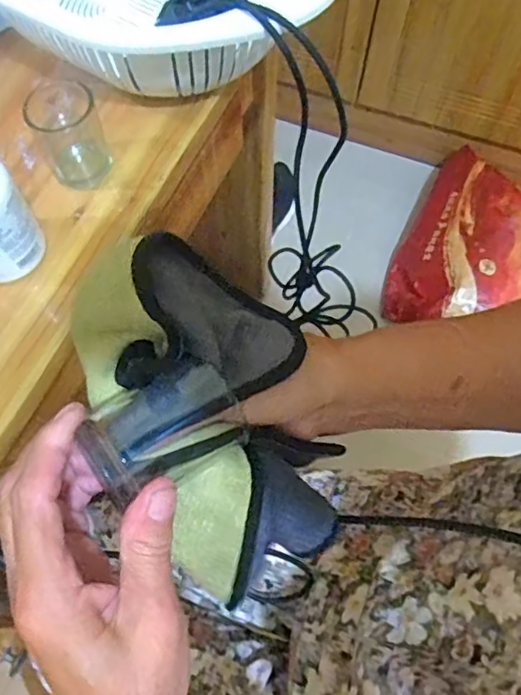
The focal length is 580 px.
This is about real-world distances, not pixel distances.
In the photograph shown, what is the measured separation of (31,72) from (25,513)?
44.5 cm

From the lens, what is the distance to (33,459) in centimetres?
23.6

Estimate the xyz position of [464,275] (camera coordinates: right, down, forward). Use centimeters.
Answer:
(35.3, -12.6, 106.0)

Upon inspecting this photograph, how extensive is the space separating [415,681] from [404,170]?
3.891 ft

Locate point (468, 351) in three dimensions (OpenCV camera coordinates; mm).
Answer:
(111, 2, 329)

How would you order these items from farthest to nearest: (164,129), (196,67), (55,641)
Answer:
(164,129), (196,67), (55,641)

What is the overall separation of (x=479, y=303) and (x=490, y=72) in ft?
1.447

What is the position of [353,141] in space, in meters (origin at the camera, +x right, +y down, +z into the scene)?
(0.207, -0.472, 1.345)

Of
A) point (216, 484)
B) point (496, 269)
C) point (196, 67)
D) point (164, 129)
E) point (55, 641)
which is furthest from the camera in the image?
point (496, 269)

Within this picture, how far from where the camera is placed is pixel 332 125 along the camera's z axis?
1.284 metres

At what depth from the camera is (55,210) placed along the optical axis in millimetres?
452

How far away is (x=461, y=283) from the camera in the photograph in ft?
3.480

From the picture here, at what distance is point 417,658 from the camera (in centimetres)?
32.5

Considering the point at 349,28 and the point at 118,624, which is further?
the point at 349,28

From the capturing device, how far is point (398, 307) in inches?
44.98

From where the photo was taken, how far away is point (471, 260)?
42.13 inches

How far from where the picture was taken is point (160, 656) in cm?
23.1

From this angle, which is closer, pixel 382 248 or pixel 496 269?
pixel 496 269

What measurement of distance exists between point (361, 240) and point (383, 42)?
0.411 metres

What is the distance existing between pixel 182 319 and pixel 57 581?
0.123m

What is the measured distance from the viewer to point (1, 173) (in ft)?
1.227

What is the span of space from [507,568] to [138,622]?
189mm
